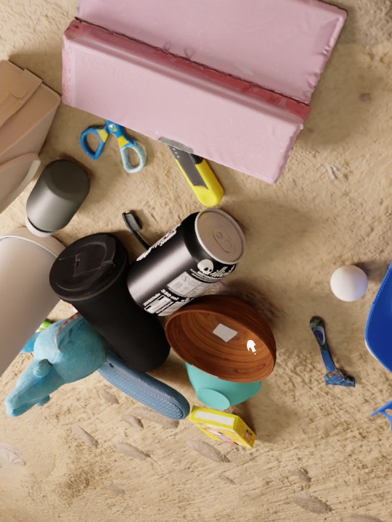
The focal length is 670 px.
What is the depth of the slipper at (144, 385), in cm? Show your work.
Edges: (103, 363), (188, 415)
Physical span across the line of sight ≈ 15.9 cm
Apparent span = √((188 − 103)² + (415 − 363)²) = 100 px
Distance = focal length × physical span / apparent span = 670 × 15.9 / 100 = 106.5 cm
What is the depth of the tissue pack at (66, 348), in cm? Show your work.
Edges: (33, 348), (100, 348)
Physical span across the line of sight ≈ 11.0 cm
Apparent span = 100 − 33 = 67 px
Distance = focal length × physical span / apparent span = 670 × 11.0 / 67 = 110.0 cm
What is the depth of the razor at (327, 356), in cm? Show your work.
Edges: (312, 316), (349, 387)
Physical span across the line of sight ≈ 10.4 cm
Apparent span = √((349 − 312)² + (387 − 316)²) = 80 px
Distance = focal length × physical span / apparent span = 670 × 10.4 / 80 = 87.1 cm
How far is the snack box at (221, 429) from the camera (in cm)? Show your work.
Edges: (187, 416), (255, 435)
Physical span across the line of sight ≈ 11.4 cm
Apparent span = √((255 − 187)² + (435 − 416)²) = 71 px
Distance = focal length × physical span / apparent span = 670 × 11.4 / 71 = 107.6 cm
